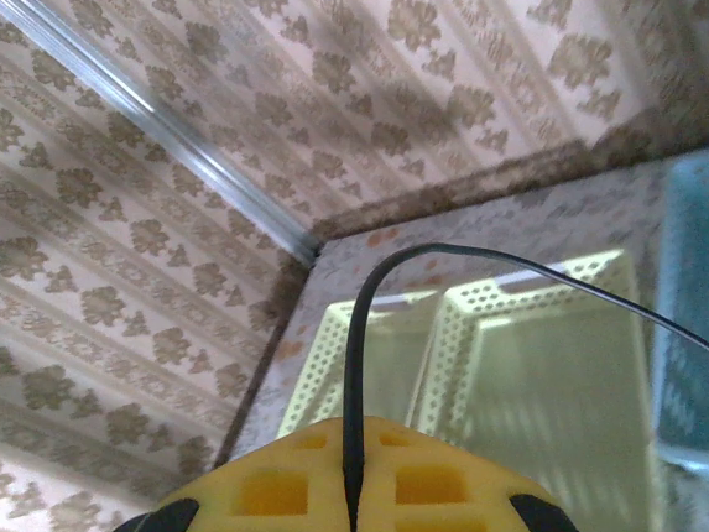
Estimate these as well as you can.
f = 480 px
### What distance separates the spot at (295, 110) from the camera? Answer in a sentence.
The spot at (295, 110) appears at a camera distance of 74.9 centimetres.

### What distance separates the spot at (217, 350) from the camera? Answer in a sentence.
The spot at (217, 350) appears at a camera distance of 89.8 centimetres.

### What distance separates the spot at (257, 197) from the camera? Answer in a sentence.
The spot at (257, 197) appears at a camera distance of 96.6 centimetres.

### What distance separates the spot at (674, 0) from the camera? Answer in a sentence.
The spot at (674, 0) appears at a camera distance of 45.8 centimetres.

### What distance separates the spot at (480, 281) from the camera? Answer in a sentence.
The spot at (480, 281) appears at a camera distance of 55.3 centimetres.

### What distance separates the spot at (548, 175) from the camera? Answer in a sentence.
The spot at (548, 175) appears at a camera distance of 68.6 centimetres.

